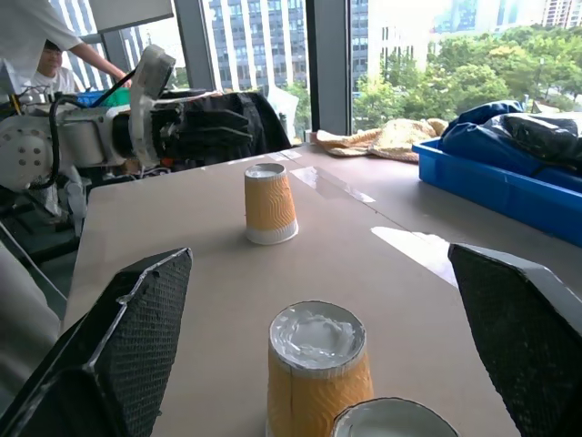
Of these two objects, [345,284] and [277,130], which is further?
[277,130]

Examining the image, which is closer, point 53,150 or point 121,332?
point 121,332

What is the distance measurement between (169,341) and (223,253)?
366 millimetres

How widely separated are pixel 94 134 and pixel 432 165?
470mm

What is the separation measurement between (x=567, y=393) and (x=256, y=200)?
15.24 inches

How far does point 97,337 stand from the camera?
0.060 metres

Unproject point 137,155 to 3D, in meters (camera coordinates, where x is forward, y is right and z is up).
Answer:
(0.365, -0.150, 0.065)

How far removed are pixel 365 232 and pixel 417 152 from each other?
0.203 meters

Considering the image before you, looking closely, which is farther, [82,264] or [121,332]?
[82,264]

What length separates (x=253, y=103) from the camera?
1.091 metres

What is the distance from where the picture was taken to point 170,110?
36.0 centimetres

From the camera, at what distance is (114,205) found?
0.623 meters

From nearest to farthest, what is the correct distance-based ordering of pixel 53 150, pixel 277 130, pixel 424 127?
pixel 53 150 → pixel 424 127 → pixel 277 130

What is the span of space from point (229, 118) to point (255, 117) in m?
0.744

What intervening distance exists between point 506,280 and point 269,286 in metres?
0.314

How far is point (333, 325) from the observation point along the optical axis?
20.5 cm

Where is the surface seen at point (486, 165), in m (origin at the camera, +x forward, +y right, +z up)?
(0.470, 0.266, 0.071)

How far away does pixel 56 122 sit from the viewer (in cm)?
35.7

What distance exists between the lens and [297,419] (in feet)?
0.629

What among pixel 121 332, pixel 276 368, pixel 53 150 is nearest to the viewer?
pixel 121 332

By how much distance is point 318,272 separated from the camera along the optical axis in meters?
0.391

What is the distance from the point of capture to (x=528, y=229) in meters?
0.431

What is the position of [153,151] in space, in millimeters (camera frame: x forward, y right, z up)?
(368, -135, 69)
